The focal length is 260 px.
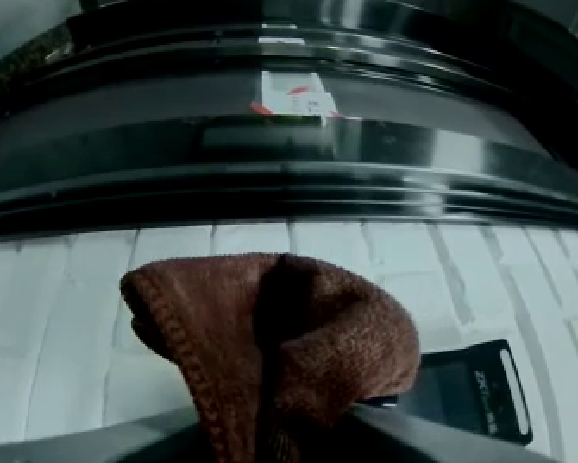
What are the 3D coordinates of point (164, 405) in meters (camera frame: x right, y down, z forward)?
(-0.075, 0.102, 0.127)

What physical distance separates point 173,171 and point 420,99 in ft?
3.392

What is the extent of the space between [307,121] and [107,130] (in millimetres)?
190

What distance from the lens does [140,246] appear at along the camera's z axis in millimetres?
192

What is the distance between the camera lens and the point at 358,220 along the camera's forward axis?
0.694 feet

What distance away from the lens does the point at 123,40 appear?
95.1 cm

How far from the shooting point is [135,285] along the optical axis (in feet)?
0.253

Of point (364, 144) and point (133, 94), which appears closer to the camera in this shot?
point (364, 144)

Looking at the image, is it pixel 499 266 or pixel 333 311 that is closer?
pixel 333 311

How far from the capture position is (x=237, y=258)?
113 millimetres

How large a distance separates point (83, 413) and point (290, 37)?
4.450 feet

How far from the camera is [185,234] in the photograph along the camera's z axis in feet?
0.660

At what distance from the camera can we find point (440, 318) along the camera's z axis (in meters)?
0.172

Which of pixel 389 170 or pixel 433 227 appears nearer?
pixel 389 170

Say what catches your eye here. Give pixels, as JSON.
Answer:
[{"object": "cloth", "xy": [283, 332]}]

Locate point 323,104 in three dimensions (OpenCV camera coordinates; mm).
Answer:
(105, -389, 770)

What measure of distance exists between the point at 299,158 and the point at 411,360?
0.157 metres

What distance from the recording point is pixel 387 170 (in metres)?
0.201
